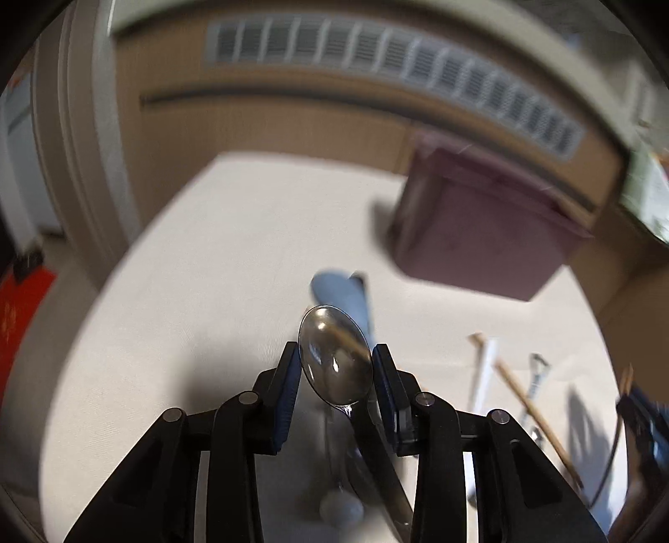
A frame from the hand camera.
Measured from the camera, the closer of the surface at <194, 146> and the surface at <194, 275> is the surface at <194, 275>.
Measured from the camera, the closer of the surface at <171, 357> and the surface at <355, 500> is the surface at <355, 500>.
Measured from the camera, the closer of the surface at <258, 407> and the surface at <236, 285> is the surface at <258, 407>.
The surface at <171, 357> and the surface at <194, 275> are 7.2 cm apart.
The distance from the camera to the surface at <407, 400> comes out to 7.8 cm.
A string stretched from the surface at <407, 400> to the surface at <258, 407> would measure 5.0 cm.
